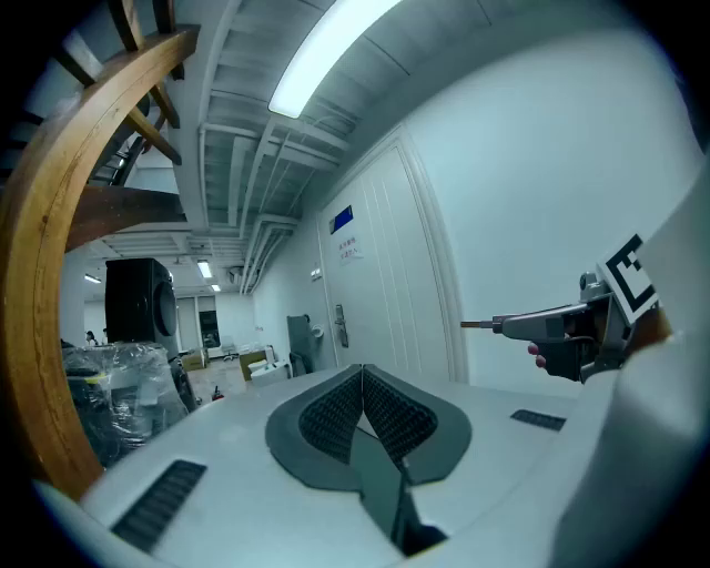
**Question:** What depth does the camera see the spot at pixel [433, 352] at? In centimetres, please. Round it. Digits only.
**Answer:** 75

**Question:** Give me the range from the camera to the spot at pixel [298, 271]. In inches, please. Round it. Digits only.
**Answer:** 77

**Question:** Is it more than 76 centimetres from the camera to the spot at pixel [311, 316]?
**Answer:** Yep.

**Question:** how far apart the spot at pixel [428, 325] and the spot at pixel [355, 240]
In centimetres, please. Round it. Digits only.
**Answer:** 72

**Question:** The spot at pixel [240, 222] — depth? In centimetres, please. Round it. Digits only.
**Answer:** 183

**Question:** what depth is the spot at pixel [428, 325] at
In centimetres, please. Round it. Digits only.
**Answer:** 77

